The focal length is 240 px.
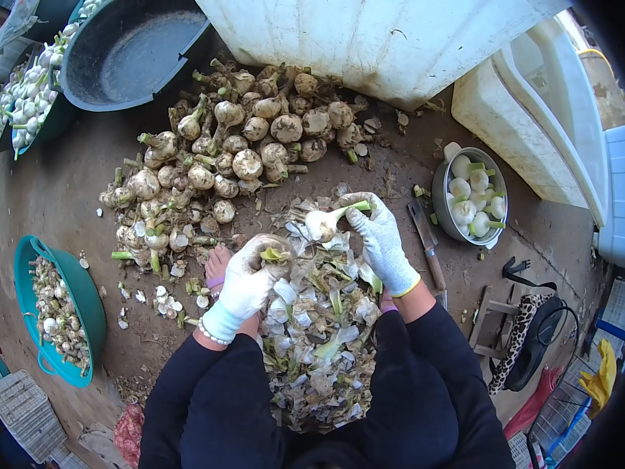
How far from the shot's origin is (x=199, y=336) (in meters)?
0.270

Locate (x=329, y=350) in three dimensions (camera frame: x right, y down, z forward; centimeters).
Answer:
(4.6, 27.2, 52.1)

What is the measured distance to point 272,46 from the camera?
0.370 meters

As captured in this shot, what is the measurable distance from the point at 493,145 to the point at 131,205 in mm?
996

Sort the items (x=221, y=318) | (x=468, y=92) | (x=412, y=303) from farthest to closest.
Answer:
1. (x=468, y=92)
2. (x=412, y=303)
3. (x=221, y=318)

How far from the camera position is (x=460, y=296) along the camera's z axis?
0.576 meters

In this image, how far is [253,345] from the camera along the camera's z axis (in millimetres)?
351

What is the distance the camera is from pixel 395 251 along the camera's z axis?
1.033 feet

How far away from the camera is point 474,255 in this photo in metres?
0.570

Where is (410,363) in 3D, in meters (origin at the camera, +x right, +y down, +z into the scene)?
(0.140, 0.174, 0.278)

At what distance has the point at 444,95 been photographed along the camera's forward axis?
522 mm

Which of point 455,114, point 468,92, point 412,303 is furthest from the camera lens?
point 455,114

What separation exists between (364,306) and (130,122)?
810 millimetres

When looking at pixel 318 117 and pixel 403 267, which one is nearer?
pixel 403 267

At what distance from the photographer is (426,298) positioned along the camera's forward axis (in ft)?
1.024

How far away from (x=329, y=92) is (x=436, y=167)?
1.046 feet

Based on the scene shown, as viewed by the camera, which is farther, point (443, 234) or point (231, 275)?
point (443, 234)

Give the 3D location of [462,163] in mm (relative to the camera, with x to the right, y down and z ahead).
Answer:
(388, -176, 507)

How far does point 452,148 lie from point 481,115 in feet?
0.426

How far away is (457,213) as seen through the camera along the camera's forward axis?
489 millimetres

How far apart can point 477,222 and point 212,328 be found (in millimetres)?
616

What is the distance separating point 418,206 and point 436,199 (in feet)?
0.165

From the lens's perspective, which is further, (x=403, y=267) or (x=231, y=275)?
(x=403, y=267)
